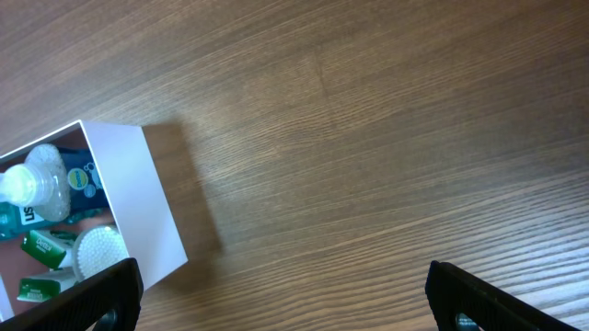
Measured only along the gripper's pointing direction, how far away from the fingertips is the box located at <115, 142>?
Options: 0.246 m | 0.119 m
0.246 m
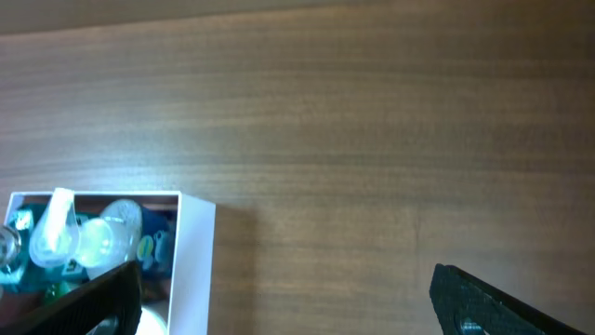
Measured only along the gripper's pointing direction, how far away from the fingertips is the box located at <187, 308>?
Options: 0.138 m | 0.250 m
0.138 m
